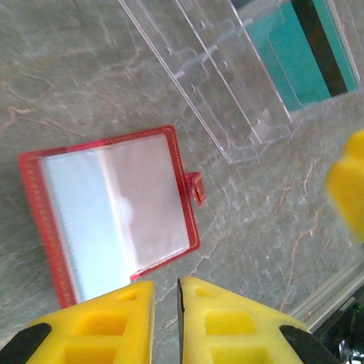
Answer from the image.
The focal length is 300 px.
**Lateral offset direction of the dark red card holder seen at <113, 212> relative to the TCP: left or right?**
Left.

